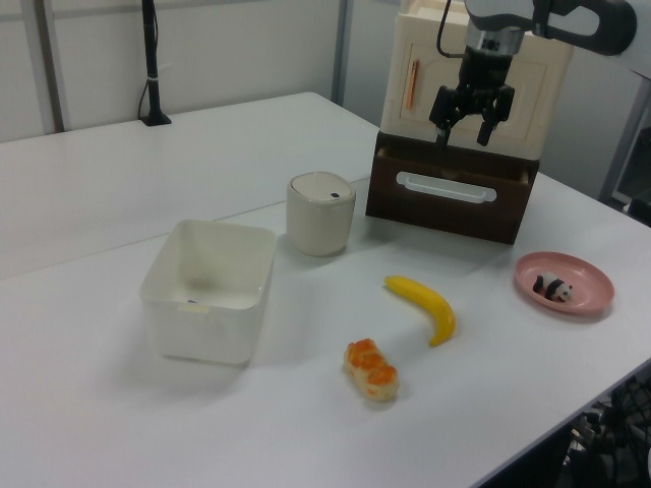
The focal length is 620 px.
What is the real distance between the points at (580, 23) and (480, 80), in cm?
27.4
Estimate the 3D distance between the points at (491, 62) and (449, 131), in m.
0.128
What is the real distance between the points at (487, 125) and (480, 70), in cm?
13.0
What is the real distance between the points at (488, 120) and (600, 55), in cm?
36.1
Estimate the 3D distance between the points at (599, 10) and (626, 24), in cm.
3.4
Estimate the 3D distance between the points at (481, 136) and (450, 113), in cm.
9.6
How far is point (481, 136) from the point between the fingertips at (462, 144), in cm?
4.4
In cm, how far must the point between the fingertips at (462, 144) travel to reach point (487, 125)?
5.5
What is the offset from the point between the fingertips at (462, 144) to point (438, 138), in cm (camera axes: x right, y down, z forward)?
-4.6, -0.5, -3.1
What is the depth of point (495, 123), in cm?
106.5
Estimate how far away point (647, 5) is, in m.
0.664
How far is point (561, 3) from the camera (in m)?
0.719
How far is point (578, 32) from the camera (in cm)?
71.1
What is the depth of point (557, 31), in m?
0.732
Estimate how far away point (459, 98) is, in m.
1.003
